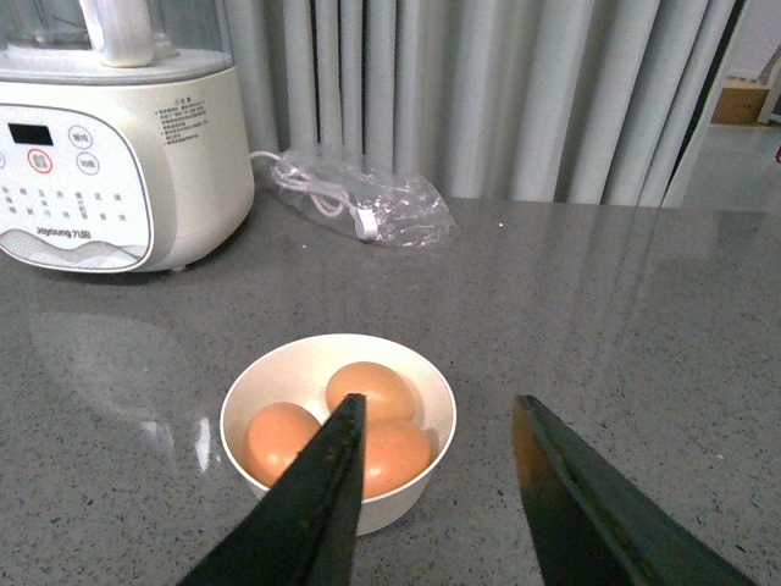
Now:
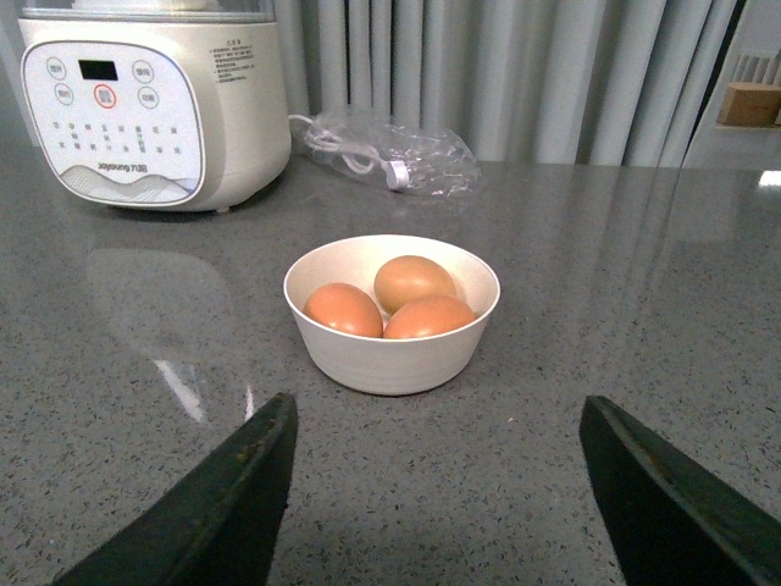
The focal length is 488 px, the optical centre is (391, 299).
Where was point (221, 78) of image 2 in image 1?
[169, 140]
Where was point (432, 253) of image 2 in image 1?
[390, 358]
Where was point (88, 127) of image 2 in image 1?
[23, 191]
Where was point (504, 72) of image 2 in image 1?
[480, 109]
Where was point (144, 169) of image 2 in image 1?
[87, 235]
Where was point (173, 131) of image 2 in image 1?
[117, 198]
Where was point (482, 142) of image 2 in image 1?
[458, 178]
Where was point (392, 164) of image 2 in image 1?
[360, 213]
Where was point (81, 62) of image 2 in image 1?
[11, 126]
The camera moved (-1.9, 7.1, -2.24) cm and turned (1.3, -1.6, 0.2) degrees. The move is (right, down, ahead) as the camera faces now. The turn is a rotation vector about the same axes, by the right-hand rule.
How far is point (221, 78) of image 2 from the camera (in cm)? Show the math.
Match in image 1: (169, 140)
Lens distortion: small
With the camera's turn undone = (169, 140) rotated by (-1.3, 1.6, -0.2) degrees = (186, 155)
Disparity in y = 155 − 78 = 77 px
Pixels from centre = 155 − 299 = -144 px
Depth = (focal length × move down − pixels from centre × move ahead) ÷ disparity = (488 × 7.1 − (-144) × (-2.24)) ÷ 77 = (3464.8 − 322.56) ÷ 77 = 3142.24 ÷ 77 = 40.8 cm
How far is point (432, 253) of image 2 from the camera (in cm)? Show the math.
Match in image 1: (390, 358)
Lens distortion: small
With the camera's turn undone = (390, 358) rotated by (-1.3, 1.6, -0.2) degrees = (404, 369)
Disparity in y = 369 − 253 = 116 px
Pixels from centre = 369 − 299 = 70 px
Depth = (focal length × move down − pixels from centre × move ahead) ÷ disparity = (488 × 7.1 − 70 × (-2.24)) ÷ 116 = (3464.8 − (-156.8)) ÷ 116 = 3621.6 ÷ 116 = 31.2 cm
